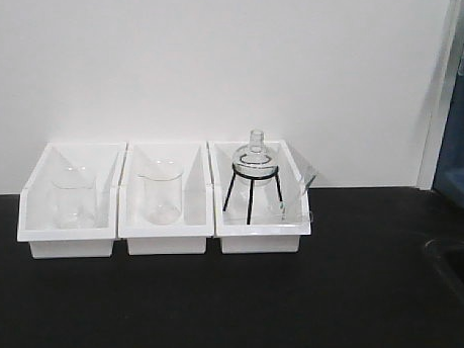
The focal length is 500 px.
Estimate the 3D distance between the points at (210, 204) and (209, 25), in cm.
32.5
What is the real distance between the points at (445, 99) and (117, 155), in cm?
64.2
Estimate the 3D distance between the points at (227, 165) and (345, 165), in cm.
24.5
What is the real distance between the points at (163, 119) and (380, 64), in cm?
42.8
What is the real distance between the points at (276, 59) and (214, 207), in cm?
31.0
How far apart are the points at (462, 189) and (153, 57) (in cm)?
63.9
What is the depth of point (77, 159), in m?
0.977
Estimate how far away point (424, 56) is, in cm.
94.4
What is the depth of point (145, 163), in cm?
99.0
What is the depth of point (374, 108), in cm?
98.3
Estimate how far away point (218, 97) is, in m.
0.958
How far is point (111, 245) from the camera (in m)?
0.822
